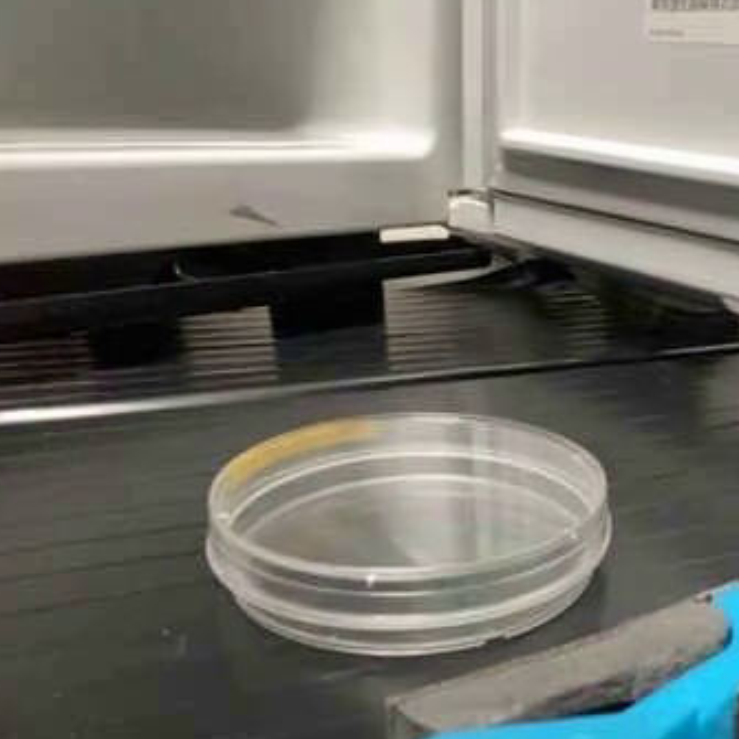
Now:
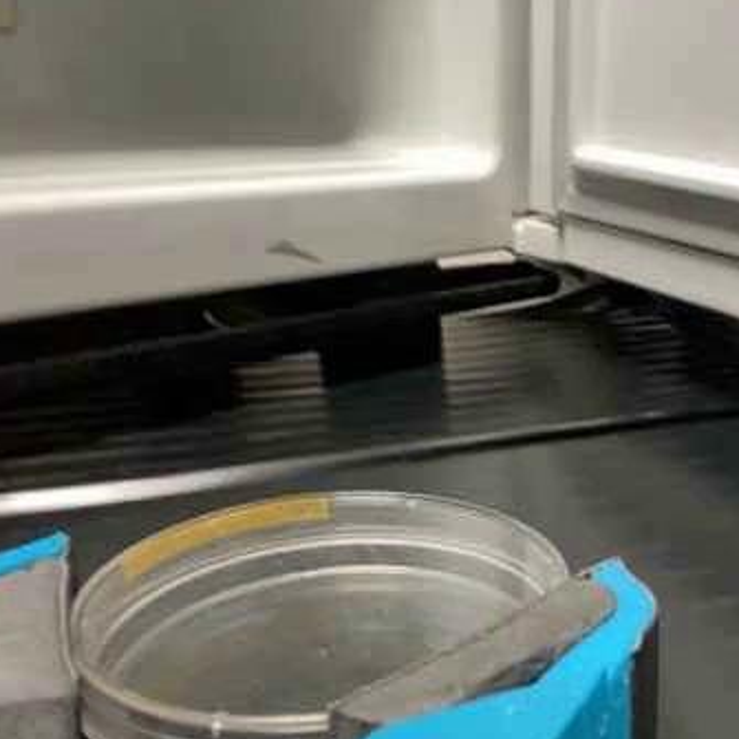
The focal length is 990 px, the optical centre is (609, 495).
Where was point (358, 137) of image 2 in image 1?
[306, 121]
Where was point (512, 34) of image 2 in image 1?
[447, 31]
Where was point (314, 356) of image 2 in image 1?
[264, 311]
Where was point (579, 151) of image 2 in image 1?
[506, 133]
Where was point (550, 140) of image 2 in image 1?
[481, 126]
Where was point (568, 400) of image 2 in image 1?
[497, 349]
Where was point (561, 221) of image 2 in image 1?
[491, 197]
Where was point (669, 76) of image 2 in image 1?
[582, 67]
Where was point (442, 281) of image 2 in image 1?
[381, 250]
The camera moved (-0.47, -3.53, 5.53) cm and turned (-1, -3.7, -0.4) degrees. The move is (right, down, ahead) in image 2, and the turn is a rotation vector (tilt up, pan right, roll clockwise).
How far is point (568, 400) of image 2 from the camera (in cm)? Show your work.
In image 1: (497, 349)
Lens distortion: small
Corrected for the turn = (497, 349) rotated by (1, 3.7, 0.4) degrees = (562, 332)
Disparity in y = 332 − 400 = -68 px
Pixels from centre = 332 − 495 = -163 px
Depth = (focal length × move down − pixels from centre × move ahead) ÷ disparity = (990 × (-3.53) − (-163) × 5.53) ÷ (-68) = (-3494.7 − (-901.39)) ÷ (-68) = -2593.31 ÷ (-68) = 38.1 cm
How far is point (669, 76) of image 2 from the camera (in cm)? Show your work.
In image 1: (582, 67)
Lens distortion: small
Corrected for the turn = (582, 67) rotated by (1, 3.7, 0.4) degrees = (649, 46)
Disparity in y = 46 − 76 = -30 px
Pixels from centre = 46 − 495 = -449 px
Depth = (focal length × move down − pixels from centre × move ahead) ÷ disparity = (990 × (-3.53) − (-449) × 5.53) ÷ (-30) = (-3494.7 − (-2482.97)) ÷ (-30) = -1011.73 ÷ (-30) = 33.7 cm
